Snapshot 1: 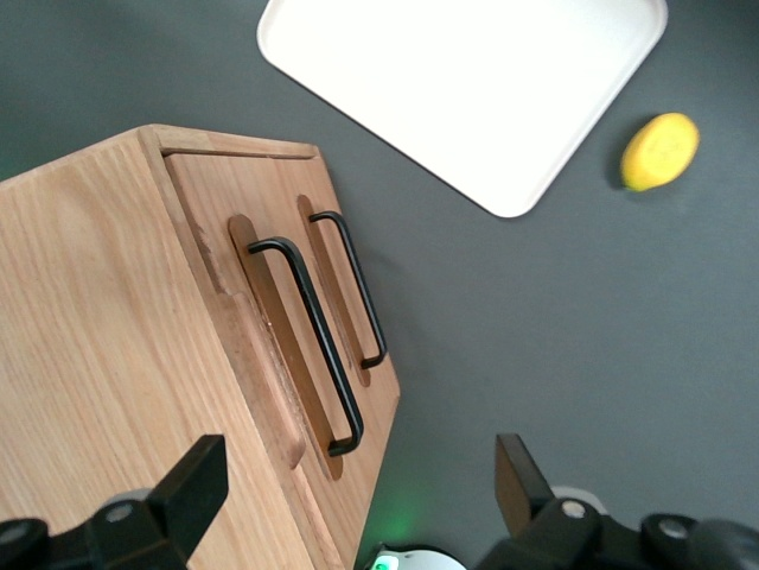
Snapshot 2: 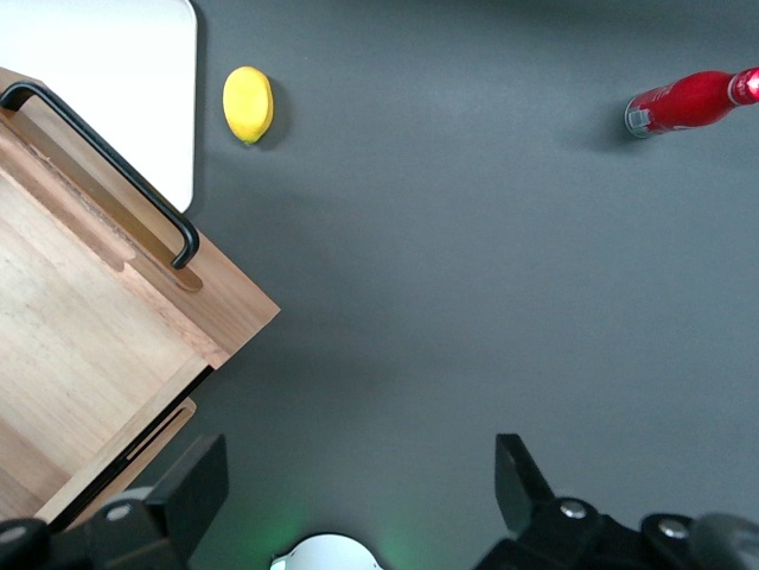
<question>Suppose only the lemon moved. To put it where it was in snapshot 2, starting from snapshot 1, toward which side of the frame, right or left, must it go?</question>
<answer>left</answer>
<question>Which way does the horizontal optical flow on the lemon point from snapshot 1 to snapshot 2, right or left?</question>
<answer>left</answer>
